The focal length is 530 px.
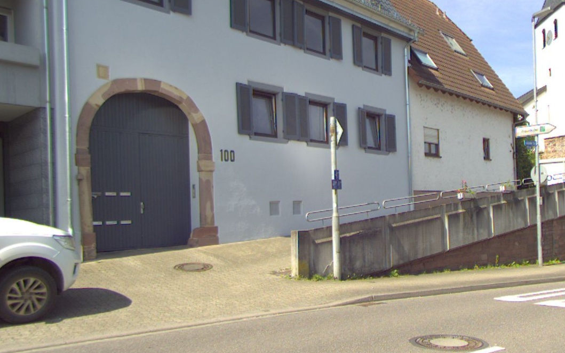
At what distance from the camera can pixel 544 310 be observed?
7525mm

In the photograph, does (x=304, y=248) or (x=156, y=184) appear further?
(x=156, y=184)

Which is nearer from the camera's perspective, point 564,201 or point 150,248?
point 150,248

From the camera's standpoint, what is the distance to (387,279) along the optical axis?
1093 cm

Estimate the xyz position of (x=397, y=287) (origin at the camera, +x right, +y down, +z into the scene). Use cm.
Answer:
(219, 204, 980)

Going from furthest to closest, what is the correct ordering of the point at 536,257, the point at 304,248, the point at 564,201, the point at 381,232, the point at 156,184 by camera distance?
the point at 564,201, the point at 536,257, the point at 156,184, the point at 381,232, the point at 304,248

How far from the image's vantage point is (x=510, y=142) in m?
27.2

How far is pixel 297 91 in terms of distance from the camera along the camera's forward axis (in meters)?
16.5

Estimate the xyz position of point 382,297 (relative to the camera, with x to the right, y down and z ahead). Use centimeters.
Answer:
(176, 204, 902)

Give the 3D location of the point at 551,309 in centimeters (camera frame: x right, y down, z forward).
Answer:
(412, 195, 762)

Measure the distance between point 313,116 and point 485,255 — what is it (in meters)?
6.93

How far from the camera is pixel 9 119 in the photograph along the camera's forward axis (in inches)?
508

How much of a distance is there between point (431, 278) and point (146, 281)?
6.02m

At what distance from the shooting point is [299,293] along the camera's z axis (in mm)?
9156

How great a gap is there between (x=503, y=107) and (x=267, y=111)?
1556 cm

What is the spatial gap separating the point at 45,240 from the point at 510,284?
925 cm

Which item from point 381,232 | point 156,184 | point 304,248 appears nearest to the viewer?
point 304,248

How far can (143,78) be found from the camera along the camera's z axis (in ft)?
42.4

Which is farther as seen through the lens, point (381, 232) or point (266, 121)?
point (266, 121)

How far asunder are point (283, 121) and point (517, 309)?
970 cm

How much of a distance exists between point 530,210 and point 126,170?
13290 mm

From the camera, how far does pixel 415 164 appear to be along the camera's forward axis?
67.8 feet

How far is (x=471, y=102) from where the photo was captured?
80.2ft
